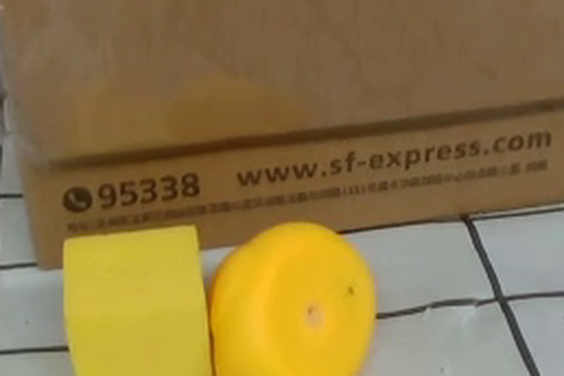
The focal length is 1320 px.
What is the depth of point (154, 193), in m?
0.38
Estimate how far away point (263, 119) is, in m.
0.37
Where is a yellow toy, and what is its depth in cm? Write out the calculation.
Pixel: (136, 287)
Edge pixels: (66, 331), (205, 317)
Apparent size = sqrt((205 - 66)**2 + (331 - 317)**2) = 140 px
True size ~ 3.5 cm
Distance from the camera = focal length * true size / apparent size = 1320 * 3.5 / 140 = 33.0 cm
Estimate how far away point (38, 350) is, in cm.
37.1
